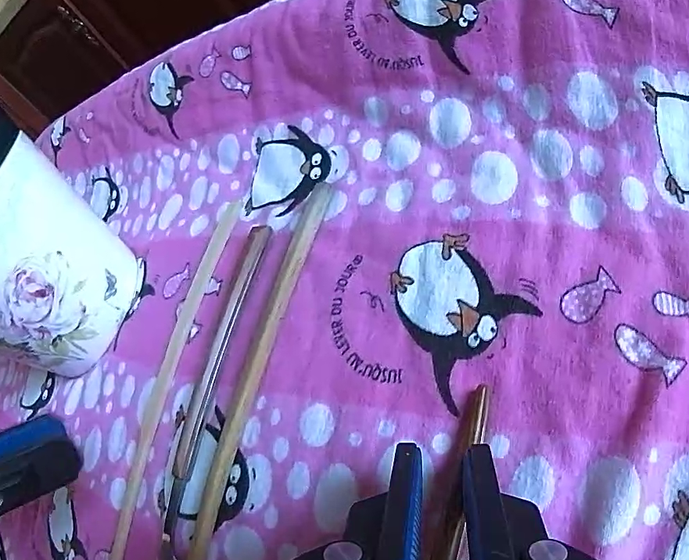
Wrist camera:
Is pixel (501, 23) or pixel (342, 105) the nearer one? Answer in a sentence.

Pixel (501, 23) is nearer.

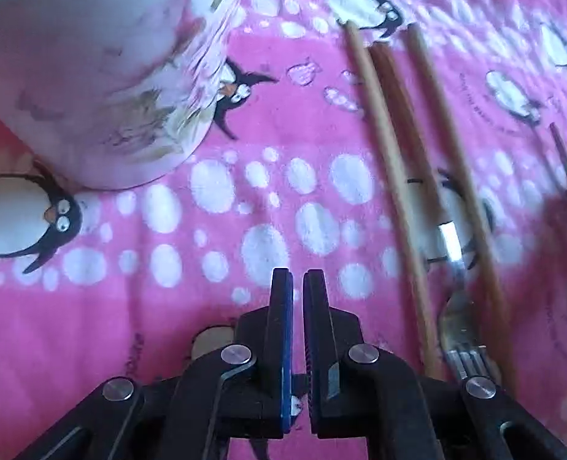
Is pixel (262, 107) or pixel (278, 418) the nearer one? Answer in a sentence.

Pixel (278, 418) is nearer.

